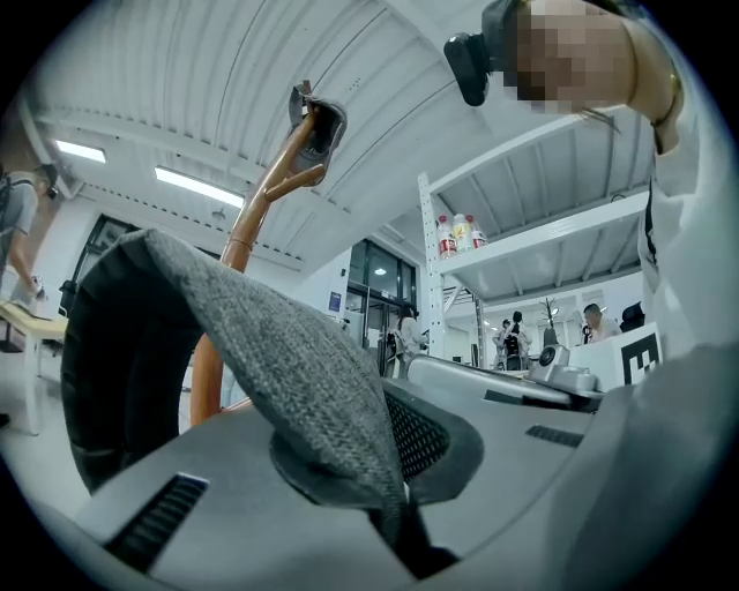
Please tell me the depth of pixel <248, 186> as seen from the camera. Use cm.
170.9 cm

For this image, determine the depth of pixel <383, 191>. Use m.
1.900 m

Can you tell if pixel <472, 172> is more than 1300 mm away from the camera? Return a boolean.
False

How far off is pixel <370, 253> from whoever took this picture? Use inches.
211.5 in

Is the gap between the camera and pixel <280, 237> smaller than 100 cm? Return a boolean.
False

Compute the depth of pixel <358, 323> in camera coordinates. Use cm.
446.9 cm

